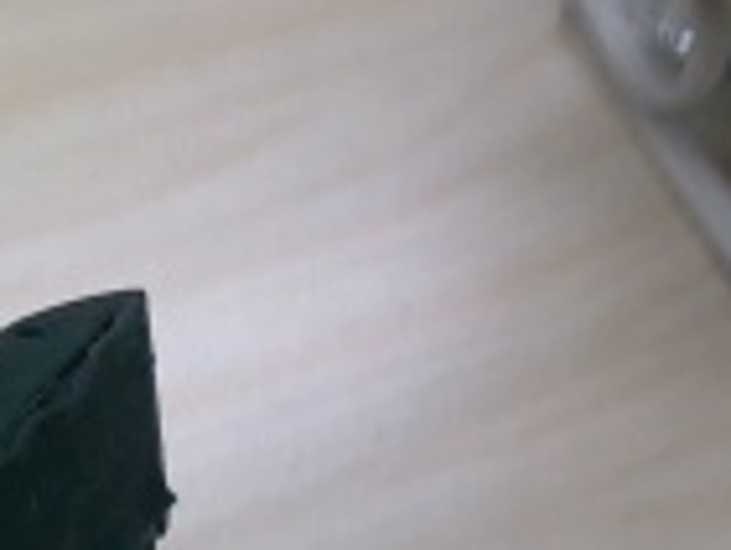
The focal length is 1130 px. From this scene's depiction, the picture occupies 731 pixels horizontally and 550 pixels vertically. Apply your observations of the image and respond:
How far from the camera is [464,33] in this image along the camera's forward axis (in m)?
0.30

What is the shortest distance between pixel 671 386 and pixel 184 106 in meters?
0.14

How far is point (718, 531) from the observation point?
228 millimetres

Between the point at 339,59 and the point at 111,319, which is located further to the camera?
the point at 339,59

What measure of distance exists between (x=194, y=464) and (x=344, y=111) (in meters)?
0.10

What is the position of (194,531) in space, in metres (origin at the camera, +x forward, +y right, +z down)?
(0.227, -0.033, 0.051)

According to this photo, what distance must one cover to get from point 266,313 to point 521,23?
4.32 inches

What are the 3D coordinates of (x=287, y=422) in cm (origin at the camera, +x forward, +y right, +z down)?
(24.0, -1.6, 3.1)

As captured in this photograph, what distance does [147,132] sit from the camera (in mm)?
278

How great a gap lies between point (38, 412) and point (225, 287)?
0.584ft

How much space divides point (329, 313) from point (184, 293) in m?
0.03

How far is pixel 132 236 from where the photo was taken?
26.3cm

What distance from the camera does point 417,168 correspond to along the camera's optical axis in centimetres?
27.5

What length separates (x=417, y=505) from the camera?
23.1 centimetres

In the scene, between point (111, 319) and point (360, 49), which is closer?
point (111, 319)

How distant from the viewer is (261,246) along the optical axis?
262 mm

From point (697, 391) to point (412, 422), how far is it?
0.06 m

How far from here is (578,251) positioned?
0.26m

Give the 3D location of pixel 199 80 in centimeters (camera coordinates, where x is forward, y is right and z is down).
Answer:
(28.7, -4.0, -4.8)

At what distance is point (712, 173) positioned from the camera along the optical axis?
0.28 meters
